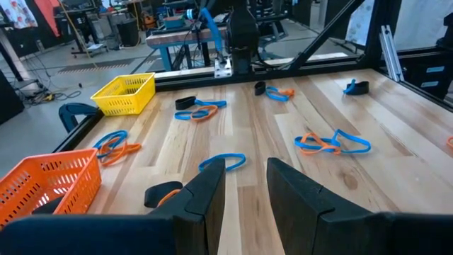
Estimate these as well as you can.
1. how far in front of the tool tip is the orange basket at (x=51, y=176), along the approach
~208 millimeters
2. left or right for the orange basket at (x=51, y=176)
Left
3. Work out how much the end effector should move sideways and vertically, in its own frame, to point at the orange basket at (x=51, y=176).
Left: 285 millimeters, down: 133 millimeters
